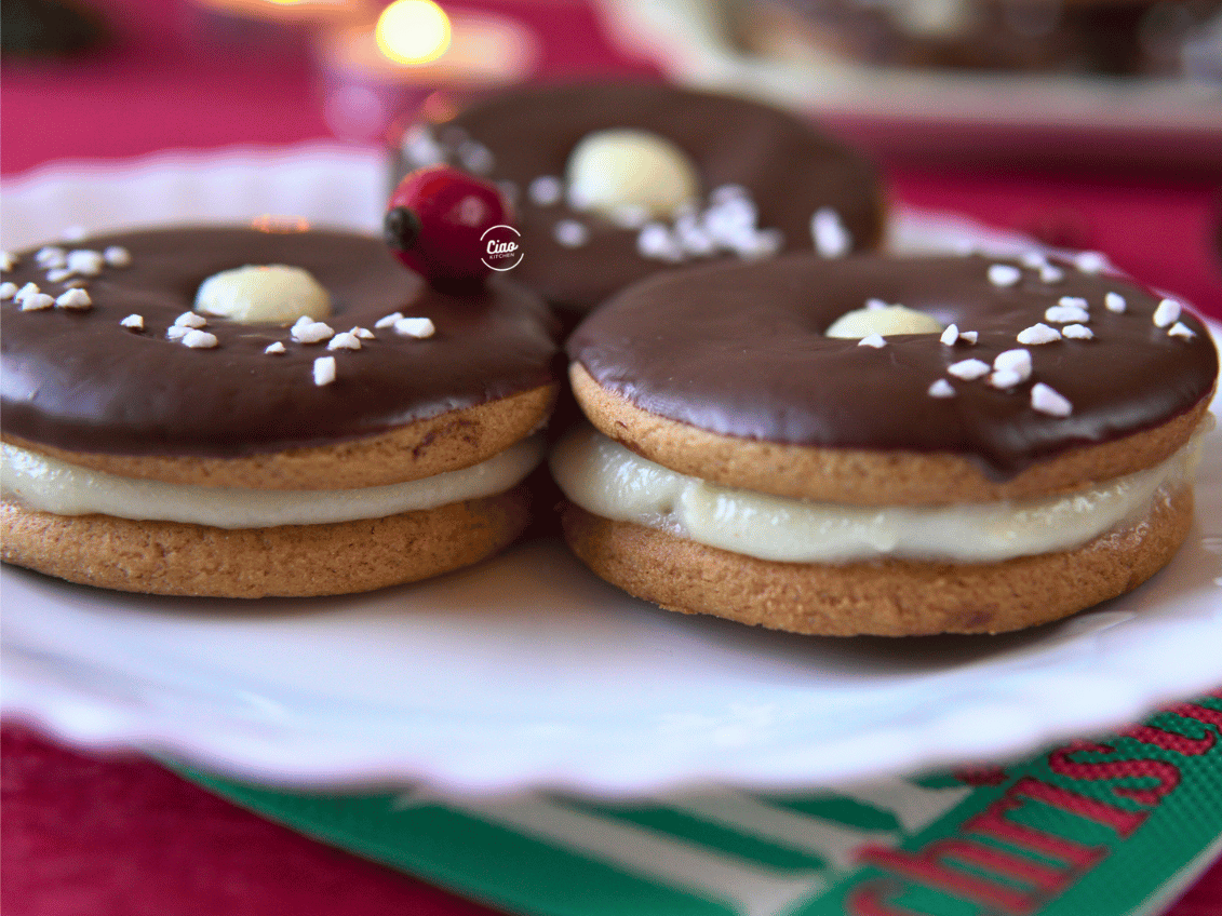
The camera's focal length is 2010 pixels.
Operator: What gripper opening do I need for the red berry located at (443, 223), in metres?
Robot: Looks like 0.012 m.
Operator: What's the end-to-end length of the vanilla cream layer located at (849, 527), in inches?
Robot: I'd say 2.4 in.
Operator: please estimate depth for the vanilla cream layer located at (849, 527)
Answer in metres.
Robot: I'd say 0.191 m.
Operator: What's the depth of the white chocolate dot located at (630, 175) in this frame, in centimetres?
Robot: Looks like 26.7 cm.
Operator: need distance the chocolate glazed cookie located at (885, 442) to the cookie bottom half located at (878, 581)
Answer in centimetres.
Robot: Looks like 1.5 cm.
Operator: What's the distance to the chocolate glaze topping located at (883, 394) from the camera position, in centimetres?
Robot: I'd say 18.8 cm.
